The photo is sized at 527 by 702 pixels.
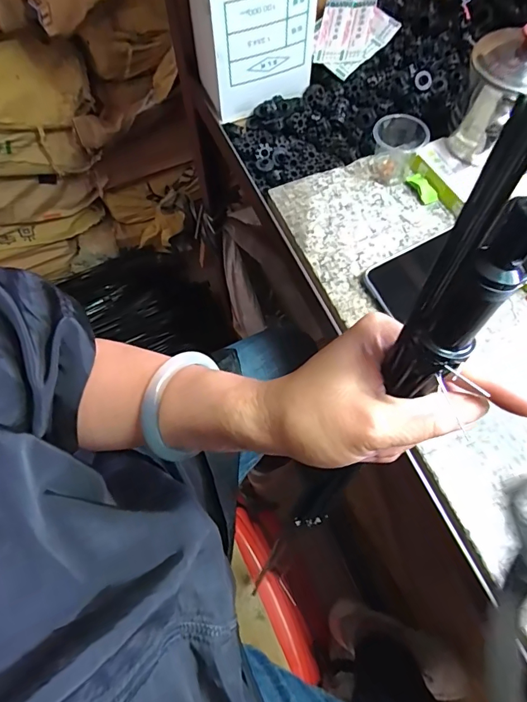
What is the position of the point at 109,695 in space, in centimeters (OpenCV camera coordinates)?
(-7.5, 16.9, 21.0)

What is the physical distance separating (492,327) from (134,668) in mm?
350

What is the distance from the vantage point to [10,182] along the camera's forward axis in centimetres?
105.1

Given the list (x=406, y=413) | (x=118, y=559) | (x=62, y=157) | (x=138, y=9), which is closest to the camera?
(x=406, y=413)

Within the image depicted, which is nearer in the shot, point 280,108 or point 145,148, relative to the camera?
point 280,108

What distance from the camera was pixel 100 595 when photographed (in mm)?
223

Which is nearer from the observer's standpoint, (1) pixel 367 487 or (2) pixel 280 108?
(2) pixel 280 108

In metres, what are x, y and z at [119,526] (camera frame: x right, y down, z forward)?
(-0.089, 0.108, 0.264)

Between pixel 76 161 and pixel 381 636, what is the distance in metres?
1.151

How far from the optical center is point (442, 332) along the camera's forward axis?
158mm

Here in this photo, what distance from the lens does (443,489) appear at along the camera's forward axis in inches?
12.14

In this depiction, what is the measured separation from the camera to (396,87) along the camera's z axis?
0.471 metres

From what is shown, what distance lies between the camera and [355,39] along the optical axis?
49.4 centimetres

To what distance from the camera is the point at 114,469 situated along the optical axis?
0.406m

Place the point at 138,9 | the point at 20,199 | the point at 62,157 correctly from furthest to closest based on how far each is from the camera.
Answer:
the point at 20,199
the point at 62,157
the point at 138,9

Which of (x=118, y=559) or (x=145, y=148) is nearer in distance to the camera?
(x=118, y=559)

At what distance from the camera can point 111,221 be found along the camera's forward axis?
50.70 inches

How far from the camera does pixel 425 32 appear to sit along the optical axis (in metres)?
0.489

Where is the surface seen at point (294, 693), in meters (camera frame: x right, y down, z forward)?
(0.030, 0.330, 0.414)

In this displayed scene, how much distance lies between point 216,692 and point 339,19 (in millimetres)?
676

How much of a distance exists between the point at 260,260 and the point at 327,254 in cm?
48.4

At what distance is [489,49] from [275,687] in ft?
2.031

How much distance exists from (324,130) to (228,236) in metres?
0.374
